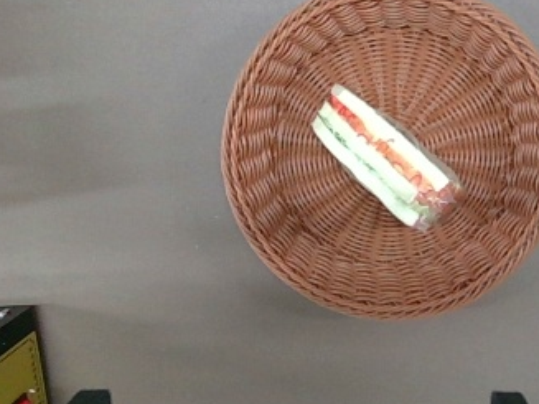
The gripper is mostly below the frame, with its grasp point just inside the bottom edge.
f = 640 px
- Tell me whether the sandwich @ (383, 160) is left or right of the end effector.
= right
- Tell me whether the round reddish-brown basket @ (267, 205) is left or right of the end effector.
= left
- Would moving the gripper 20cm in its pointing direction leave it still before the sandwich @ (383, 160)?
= Yes
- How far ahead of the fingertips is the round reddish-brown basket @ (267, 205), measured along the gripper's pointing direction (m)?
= 0.421
